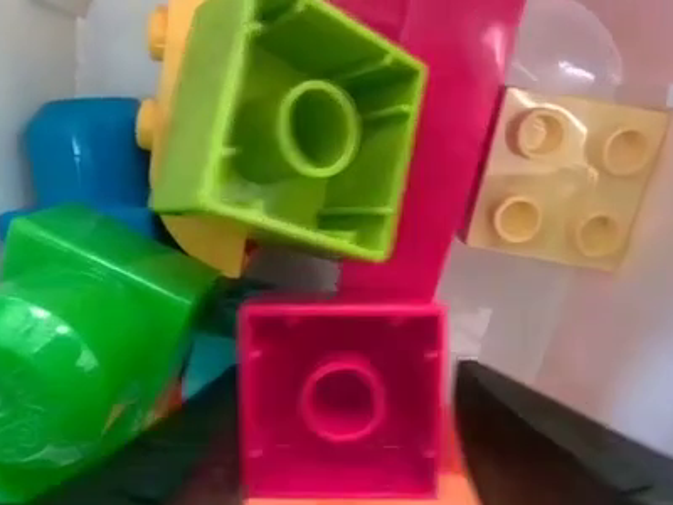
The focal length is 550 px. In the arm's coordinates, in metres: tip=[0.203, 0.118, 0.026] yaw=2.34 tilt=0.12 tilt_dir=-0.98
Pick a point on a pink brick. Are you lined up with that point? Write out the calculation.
Pink brick: pixel (342, 401)
Spot straight below the gripper: (368, 394)
Gap right in the image ≈ -0.004 m
Gap up in the image ≈ 0.007 m
Image right, in the arm's axes = (cos(yaw), sin(yaw)) = (cos(2.34), sin(2.34)) = (-0.696, 0.718)
Image up, in the arm's axes = (-sin(yaw), cos(yaw)) = (-0.718, -0.696)
Move = gap right × image right + gap up × image up = -0.004 × (-0.696, 0.718) + 0.007 × (-0.718, -0.696) = (-0.002, -0.008) m
New position = tip + move = (0.203, 0.118) + (-0.002, -0.008) = (0.201, 0.110) m
Distance to move = √((-0.002)² + (-0.008)²) = 0.008 m
Lined up (within 0.02 m)? 0.008 < 0.02, so yes
